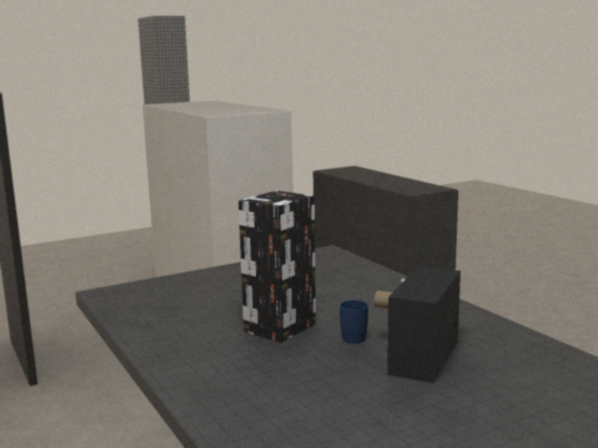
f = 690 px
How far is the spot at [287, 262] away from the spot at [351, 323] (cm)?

approx. 14cm

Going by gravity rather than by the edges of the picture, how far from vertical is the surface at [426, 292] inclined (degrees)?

approx. 90°

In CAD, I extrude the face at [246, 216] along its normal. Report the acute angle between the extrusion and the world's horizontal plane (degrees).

approx. 0°

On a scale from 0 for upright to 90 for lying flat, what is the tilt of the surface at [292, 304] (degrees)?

approx. 0°

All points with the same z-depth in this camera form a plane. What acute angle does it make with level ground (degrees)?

approx. 76°

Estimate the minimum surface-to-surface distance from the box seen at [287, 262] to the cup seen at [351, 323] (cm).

approx. 6cm

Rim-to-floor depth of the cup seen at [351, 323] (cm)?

approx. 5cm

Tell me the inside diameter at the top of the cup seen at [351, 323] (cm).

approx. 4cm

